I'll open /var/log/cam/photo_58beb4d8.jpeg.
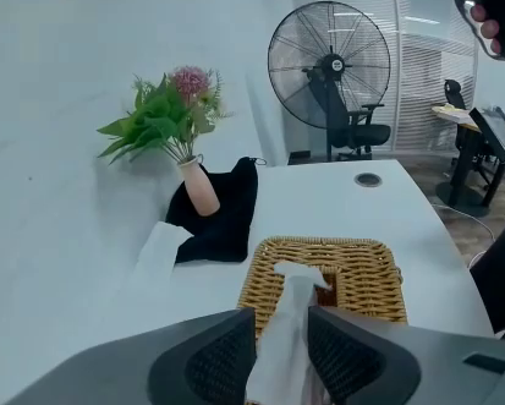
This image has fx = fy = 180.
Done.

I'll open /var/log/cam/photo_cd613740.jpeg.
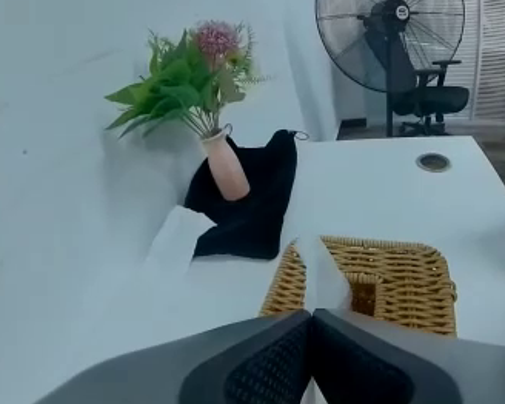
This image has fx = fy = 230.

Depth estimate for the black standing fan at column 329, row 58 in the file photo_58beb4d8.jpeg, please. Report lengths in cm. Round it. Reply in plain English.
Measured from the camera, the black standing fan at column 329, row 58 in the file photo_58beb4d8.jpeg is 88 cm away.

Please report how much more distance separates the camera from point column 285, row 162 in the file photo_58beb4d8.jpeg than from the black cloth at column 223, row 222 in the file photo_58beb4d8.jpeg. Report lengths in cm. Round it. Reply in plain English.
Depth-wise, point column 285, row 162 in the file photo_58beb4d8.jpeg exceeds the black cloth at column 223, row 222 in the file photo_58beb4d8.jpeg by 169 cm.

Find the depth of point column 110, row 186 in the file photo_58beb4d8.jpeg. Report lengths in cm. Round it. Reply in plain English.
The camera sees point column 110, row 186 in the file photo_58beb4d8.jpeg at a depth of 31 cm.

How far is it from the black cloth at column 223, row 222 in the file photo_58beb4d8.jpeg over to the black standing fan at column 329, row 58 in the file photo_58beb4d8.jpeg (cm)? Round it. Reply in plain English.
The distance of the black cloth at column 223, row 222 in the file photo_58beb4d8.jpeg from the black standing fan at column 329, row 58 in the file photo_58beb4d8.jpeg is about 114 cm.

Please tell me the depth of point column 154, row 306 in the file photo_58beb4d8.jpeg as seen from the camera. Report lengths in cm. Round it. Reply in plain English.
The depth of point column 154, row 306 in the file photo_58beb4d8.jpeg is 25 cm.

